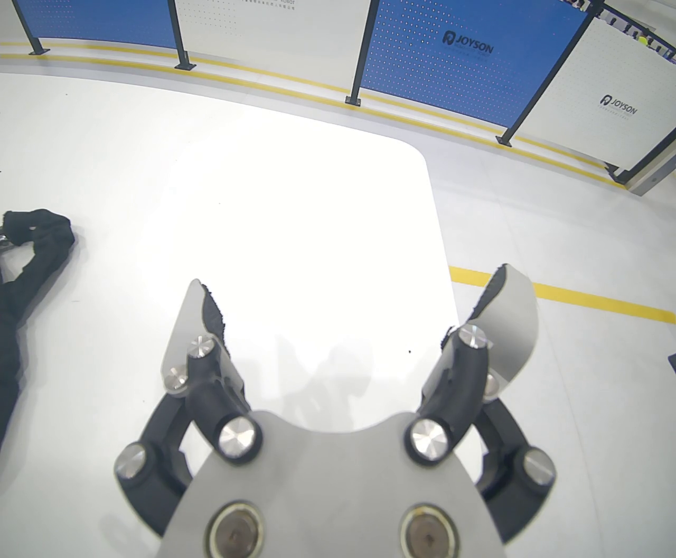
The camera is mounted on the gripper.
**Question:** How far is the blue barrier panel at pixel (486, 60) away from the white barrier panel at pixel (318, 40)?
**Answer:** 134.7 cm

